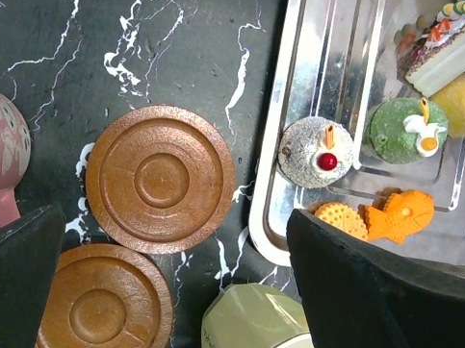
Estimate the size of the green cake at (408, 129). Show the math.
Real size ≈ 5.1 cm
Endpoints: (408, 98), (408, 162)
Size in pixels = 162 - 98 = 64 px
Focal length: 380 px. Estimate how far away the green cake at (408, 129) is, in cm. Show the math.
Depth = focal length * real size / size in pixels = 380 * 5.1 / 64 = 30.3 cm
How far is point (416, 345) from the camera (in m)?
0.070
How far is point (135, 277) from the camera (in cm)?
27.4
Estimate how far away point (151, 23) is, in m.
0.281
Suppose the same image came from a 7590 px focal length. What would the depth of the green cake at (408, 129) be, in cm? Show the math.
Depth = focal length * real size / size in pixels = 7590 * 5.1 / 64 = 604.8 cm
